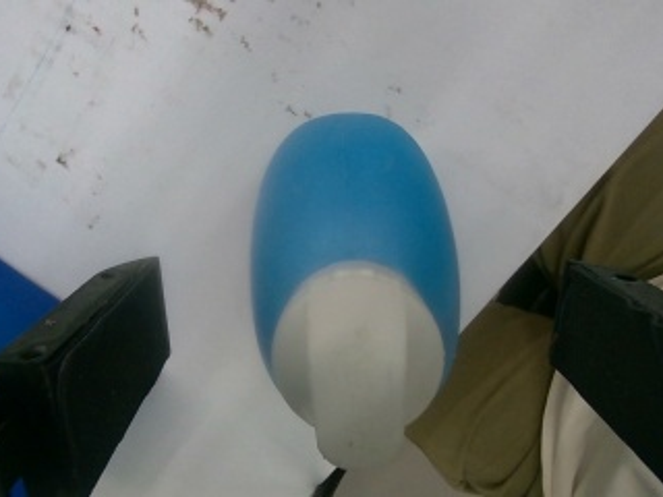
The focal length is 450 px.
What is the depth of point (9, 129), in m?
0.27
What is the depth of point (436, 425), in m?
0.40
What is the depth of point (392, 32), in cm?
24.3
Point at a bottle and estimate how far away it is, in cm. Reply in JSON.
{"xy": [353, 249], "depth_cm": 8.9}
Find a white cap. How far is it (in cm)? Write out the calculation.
Pixel: (357, 340)
Edges: (307, 279), (404, 426)
Apparent span = √((404 - 307)² + (426 - 279)²) = 176 px
Actual span ≈ 3.1 cm
Depth = focal length × actual span / apparent span = 450 × 3.1 / 176 = 7.9 cm
